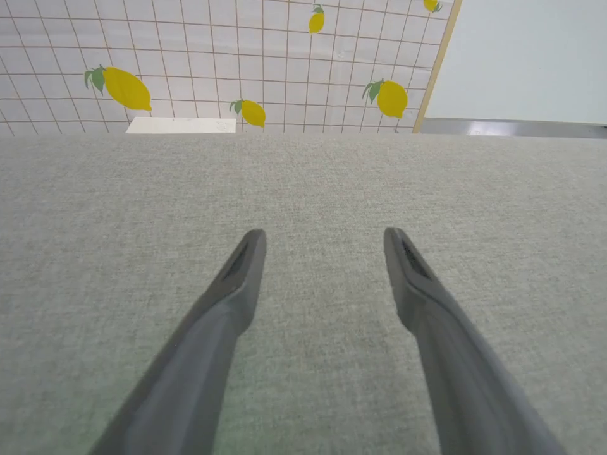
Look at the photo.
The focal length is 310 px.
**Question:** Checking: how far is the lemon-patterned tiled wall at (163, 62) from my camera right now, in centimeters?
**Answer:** 59.8 cm

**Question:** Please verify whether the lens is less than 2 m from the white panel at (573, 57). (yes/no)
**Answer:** Yes

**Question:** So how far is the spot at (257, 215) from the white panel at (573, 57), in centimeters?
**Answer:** 126.2 cm

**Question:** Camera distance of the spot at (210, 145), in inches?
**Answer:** 8.7 in

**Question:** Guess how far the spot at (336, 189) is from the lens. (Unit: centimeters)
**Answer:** 18.4 cm

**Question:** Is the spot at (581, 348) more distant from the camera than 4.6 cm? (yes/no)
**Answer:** Yes

